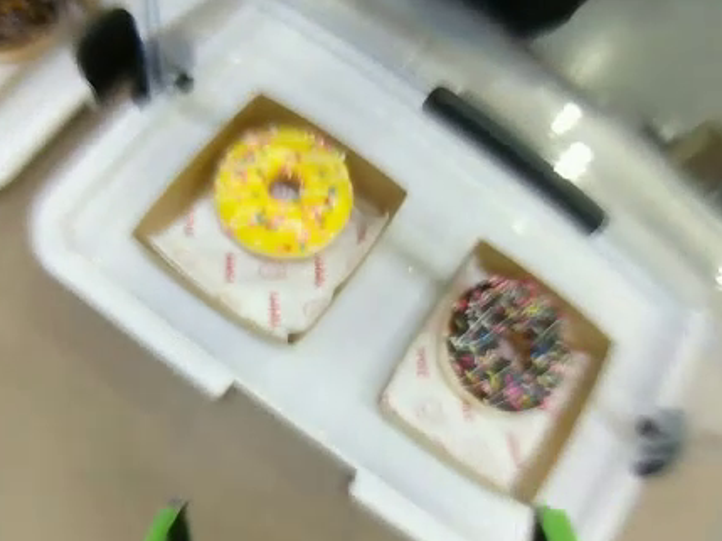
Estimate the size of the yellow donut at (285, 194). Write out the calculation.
Real size ≈ 9.0 cm
Edges: (216, 192), (352, 192)
Apparent size = 352 - 216 = 136 px
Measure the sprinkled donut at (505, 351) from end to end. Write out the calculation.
Real size ≈ 8.8 cm
Edges: (500, 410), (513, 281)
Apparent size = √((513 - 500)² + (410 - 281)²) = 130 px
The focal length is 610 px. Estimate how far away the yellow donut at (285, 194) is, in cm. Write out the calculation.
Depth = focal length · real size / apparent size = 610 · 9.0 / 136 = 40.4 cm
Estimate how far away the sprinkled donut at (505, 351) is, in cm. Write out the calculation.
Depth = focal length · real size / apparent size = 610 · 8.8 / 130 = 41.3 cm
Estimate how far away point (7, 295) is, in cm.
38.0
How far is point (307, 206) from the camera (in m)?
0.390
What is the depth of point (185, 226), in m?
0.402
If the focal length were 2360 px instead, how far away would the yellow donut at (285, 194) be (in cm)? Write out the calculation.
Depth = focal length · real size / apparent size = 2360 · 9.0 / 136 = 156.2 cm
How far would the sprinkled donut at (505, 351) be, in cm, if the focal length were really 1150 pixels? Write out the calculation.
Depth = focal length · real size / apparent size = 1150 · 8.8 / 130 = 77.8 cm
